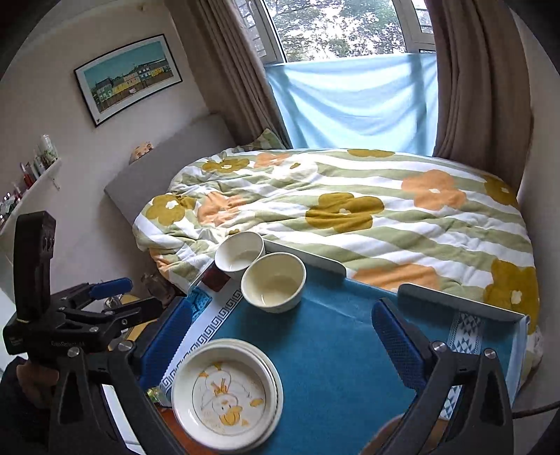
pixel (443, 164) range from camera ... 0.767 m
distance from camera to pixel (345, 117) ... 1.217 m
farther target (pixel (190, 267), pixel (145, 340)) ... Pixel (190, 267)
